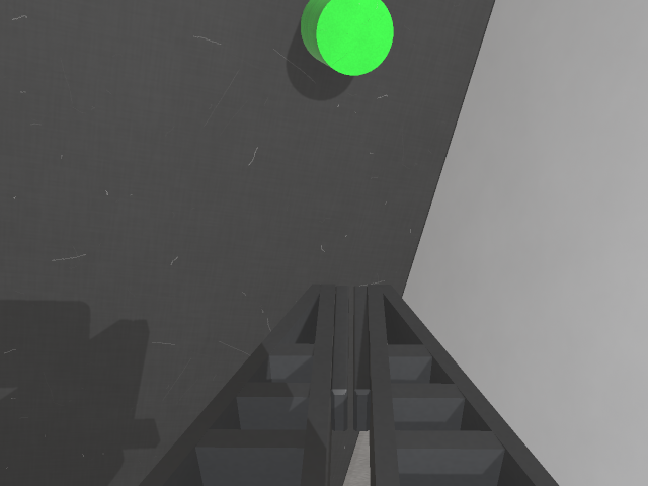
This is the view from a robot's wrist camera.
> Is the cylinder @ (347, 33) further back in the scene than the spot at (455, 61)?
No.
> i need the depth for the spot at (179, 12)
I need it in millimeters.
It's about 251 millimeters away.
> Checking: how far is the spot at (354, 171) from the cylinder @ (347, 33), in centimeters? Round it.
Around 8 centimeters, point to point.
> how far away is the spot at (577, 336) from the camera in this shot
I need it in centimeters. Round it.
Depth: 47 centimeters.
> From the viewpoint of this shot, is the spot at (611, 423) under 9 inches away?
No.
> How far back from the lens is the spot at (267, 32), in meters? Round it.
Somewhere near 0.26 meters.
